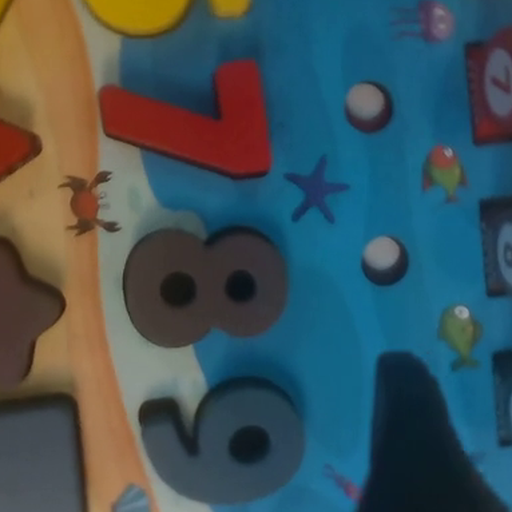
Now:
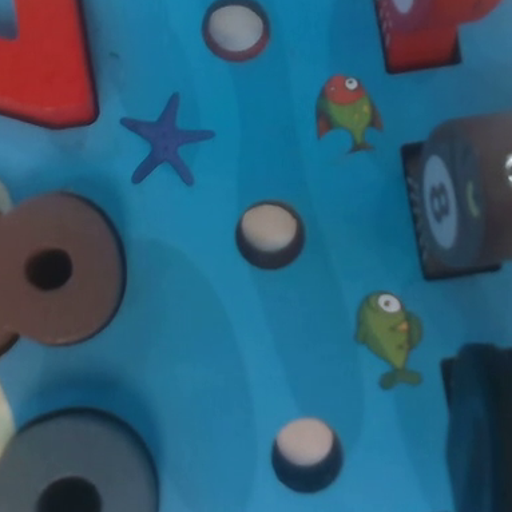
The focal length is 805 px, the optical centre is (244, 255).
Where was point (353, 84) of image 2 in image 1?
[449, 153]
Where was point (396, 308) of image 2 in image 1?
[466, 315]
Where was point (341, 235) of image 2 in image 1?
[433, 263]
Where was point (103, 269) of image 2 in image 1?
[276, 287]
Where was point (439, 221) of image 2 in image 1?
[510, 267]
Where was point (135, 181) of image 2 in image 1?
[294, 219]
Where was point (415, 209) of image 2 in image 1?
[485, 246]
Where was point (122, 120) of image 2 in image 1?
[285, 174]
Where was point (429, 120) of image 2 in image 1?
[500, 182]
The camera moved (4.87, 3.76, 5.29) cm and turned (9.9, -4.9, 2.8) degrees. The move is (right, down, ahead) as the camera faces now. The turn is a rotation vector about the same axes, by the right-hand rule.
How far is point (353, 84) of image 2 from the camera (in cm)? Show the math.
In image 1: (449, 153)
Lens distortion: small
Without the rotation = (449, 153) rotated by (-9.9, 4.9, -2.8) degrees = (520, 280)
Parallax in y = 280 - 84 = 196 px
Pixels from centre = 280 - 255 = 25 px
Depth = (focal length * move down - pixels from centre * move ahead) / parallax = (805 * 3.76 - 25 * 5.29) / 196 = (3026.8 - 132.25) / 196 = 2894.55 / 196 = 14.8 cm
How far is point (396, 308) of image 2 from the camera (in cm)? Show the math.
In image 1: (466, 315)
Lens distortion: small
Without the rotation = (466, 315) rotated by (-9.9, 4.9, -2.8) degrees = (556, 449)
Parallax in x = 556 - 396 = 160 px
Pixels from centre = 556 - 244 = 312 px
Depth = (focal length * move right - pixels from centre * move ahead) / parallax = (805 * 4.87 - 312 * 5.29) / 160 = (3920.35 - 1650.48) / 160 = 2269.87 / 160 = 14.2 cm
